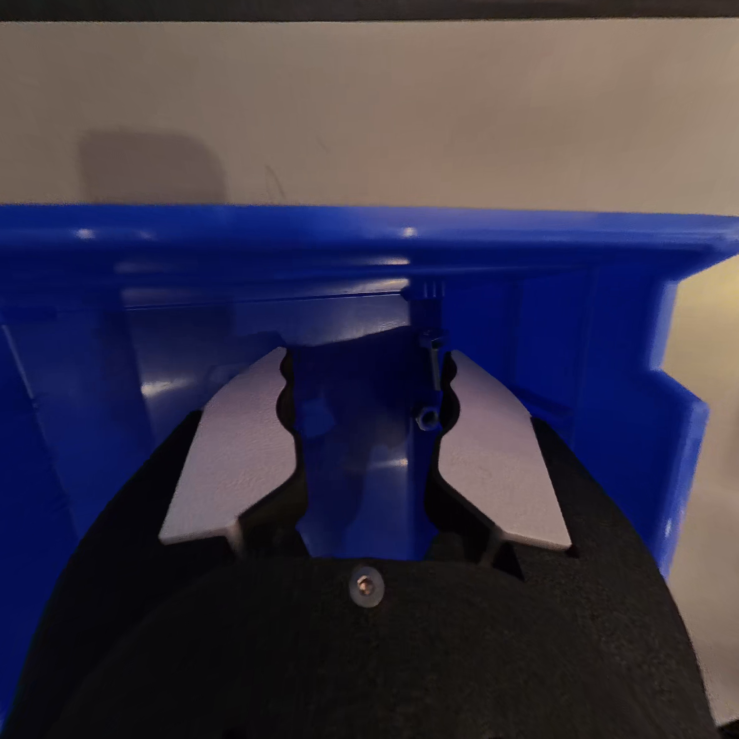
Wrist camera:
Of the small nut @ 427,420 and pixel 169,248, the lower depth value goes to pixel 169,248.
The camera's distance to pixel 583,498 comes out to 6.8 centimetres.
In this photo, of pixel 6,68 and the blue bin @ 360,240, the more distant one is pixel 6,68.
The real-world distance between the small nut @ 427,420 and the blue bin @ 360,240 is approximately 13.3 centimetres.
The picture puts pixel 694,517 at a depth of 23.0 centimetres.
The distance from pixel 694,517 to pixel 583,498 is 26.6 centimetres.
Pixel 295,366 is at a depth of 14.8 centimetres.
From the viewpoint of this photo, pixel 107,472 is 14.4 centimetres away.
